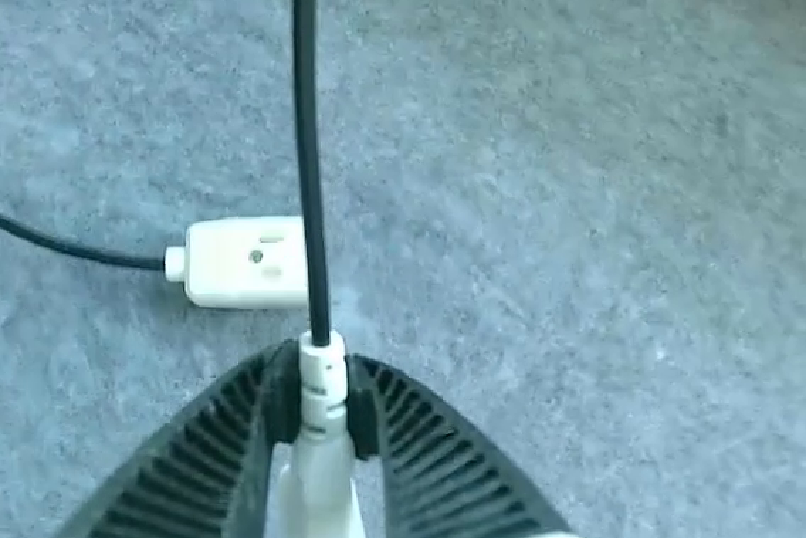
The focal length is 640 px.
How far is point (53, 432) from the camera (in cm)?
21.5
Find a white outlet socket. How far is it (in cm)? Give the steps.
Position in the image: (249, 263)
Edge pixels: (234, 217), (237, 308)
Apparent size = sqrt((237 - 234)^2 + (308 - 217)^2) = 91 px
Physical size ≈ 3.2 cm
Distance from the camera = focal length * physical size / apparent size = 640 * 3.2 / 91 = 22.5 cm
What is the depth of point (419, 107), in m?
0.28
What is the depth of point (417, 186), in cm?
26.1
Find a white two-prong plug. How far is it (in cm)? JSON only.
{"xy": [319, 489], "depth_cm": 12.1}
